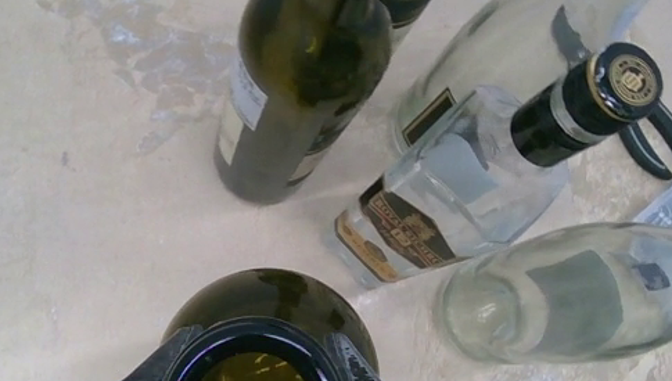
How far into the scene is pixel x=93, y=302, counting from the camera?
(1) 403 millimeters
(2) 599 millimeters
1
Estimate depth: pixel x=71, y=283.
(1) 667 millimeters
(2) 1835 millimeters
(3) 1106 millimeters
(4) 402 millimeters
4
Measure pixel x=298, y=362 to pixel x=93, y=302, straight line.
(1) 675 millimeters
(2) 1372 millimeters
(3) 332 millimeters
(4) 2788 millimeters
3
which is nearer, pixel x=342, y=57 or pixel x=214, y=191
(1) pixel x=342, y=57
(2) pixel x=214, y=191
1
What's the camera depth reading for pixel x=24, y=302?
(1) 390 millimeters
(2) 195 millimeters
1
